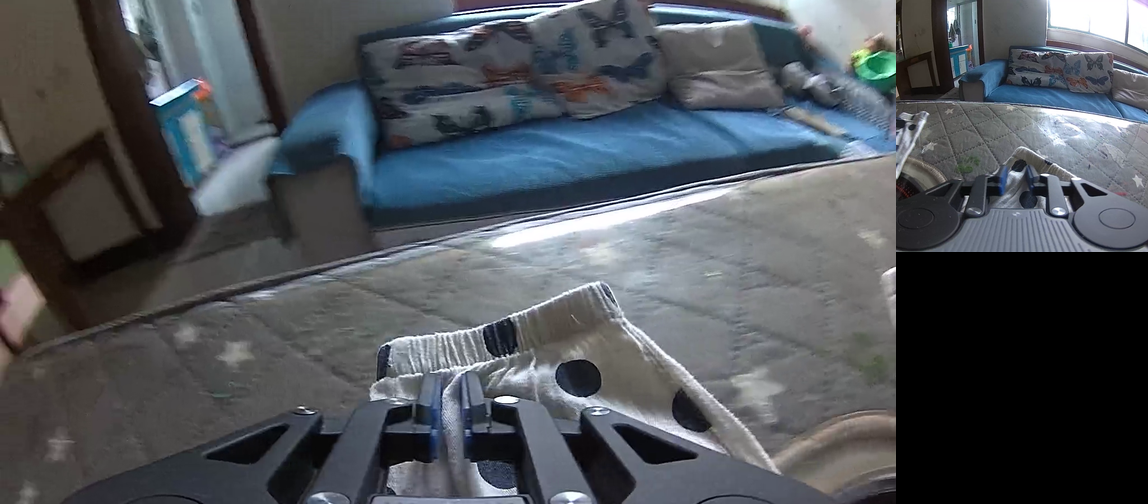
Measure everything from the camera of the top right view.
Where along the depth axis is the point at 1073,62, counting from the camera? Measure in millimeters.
1313 mm.

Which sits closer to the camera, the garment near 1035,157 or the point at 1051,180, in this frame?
The point at 1051,180.

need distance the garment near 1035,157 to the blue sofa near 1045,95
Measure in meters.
1.040 m.

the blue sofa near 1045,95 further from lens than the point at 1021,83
No.

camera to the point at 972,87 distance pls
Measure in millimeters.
1016 mm.

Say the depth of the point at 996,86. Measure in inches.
48.4 in.

